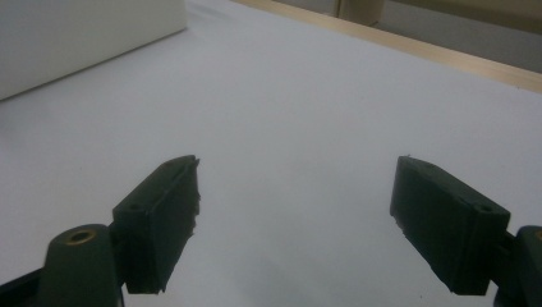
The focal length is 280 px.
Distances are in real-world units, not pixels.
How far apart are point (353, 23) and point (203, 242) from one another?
1.424 ft

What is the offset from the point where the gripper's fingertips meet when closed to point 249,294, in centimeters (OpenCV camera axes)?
(-2.1, 7.6, 5.0)

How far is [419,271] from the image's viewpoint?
6.65 inches

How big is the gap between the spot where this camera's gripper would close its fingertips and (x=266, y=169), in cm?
11.6

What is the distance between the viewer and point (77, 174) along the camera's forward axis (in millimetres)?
227

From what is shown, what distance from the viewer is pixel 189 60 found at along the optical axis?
35.2 cm

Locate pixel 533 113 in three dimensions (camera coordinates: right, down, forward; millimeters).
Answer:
(257, -39, 270)

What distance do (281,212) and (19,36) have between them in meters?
0.315

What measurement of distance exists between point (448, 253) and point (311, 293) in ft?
0.359

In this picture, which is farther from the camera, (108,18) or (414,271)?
(108,18)

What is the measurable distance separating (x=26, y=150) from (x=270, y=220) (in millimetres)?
231

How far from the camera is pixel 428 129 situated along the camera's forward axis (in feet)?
0.840

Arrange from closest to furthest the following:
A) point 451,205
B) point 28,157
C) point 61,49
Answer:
point 451,205
point 28,157
point 61,49

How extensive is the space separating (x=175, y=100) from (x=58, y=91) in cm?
14.0

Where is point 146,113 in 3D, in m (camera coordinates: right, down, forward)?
(-0.126, -0.041, 0.281)

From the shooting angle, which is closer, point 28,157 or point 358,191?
point 358,191

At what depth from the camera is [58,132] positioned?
0.863 feet

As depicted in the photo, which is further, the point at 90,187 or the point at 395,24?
the point at 395,24

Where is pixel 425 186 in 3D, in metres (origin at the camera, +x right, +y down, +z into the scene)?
(0.044, 0.009, 0.079)

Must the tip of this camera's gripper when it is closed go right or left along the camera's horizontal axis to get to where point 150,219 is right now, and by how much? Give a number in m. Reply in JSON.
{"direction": "left", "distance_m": 0.034}

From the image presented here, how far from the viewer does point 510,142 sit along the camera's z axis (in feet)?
0.796

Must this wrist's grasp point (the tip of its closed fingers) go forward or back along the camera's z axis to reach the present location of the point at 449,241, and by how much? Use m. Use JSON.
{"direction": "back", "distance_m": 0.042}

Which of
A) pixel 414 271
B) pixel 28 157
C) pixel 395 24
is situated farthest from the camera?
pixel 395 24

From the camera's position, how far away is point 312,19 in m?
0.490

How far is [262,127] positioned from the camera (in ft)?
0.861

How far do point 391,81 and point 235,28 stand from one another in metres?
0.239

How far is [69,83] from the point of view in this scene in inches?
12.59
